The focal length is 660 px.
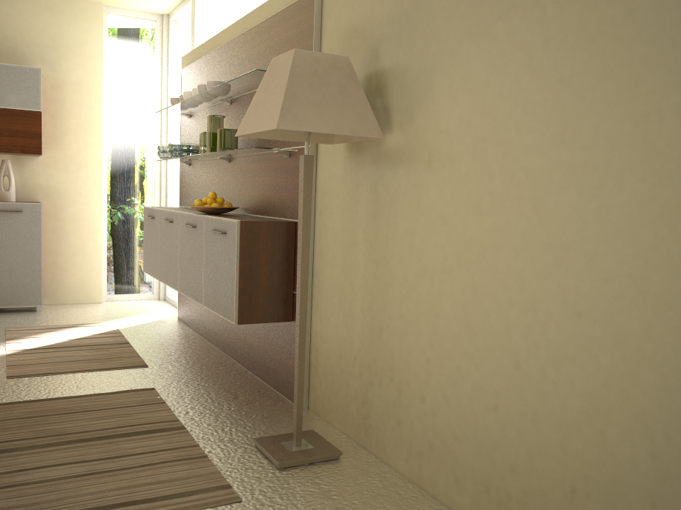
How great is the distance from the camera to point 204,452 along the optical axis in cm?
299

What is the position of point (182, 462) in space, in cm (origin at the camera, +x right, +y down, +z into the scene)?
(-69, 90, 287)

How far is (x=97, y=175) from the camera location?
6.66 m

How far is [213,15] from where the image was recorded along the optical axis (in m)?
5.57

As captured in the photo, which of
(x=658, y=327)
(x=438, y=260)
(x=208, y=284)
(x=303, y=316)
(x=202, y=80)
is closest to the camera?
(x=658, y=327)

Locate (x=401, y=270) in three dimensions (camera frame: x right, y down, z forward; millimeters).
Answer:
(262, 68, 2811)

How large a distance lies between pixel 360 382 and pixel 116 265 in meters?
4.55

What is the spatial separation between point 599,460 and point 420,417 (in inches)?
36.0

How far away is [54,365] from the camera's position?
437 cm

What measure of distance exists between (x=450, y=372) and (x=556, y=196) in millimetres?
831

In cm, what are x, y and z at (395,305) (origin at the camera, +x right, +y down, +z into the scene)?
(24, 22, 285)

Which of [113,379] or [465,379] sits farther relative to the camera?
[113,379]

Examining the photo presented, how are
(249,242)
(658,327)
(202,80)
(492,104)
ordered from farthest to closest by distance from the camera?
(202,80), (249,242), (492,104), (658,327)

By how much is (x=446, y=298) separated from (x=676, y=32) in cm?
122

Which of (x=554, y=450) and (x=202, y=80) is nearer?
(x=554, y=450)

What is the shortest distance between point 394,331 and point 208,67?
10.4 ft

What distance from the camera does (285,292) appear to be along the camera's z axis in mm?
3706

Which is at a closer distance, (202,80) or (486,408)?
(486,408)

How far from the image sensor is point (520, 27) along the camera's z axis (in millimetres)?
2169

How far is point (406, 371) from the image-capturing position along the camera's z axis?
2.78 metres

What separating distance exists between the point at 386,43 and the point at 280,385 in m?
2.06

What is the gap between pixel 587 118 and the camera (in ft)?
6.32

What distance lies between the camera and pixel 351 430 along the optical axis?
10.6 feet
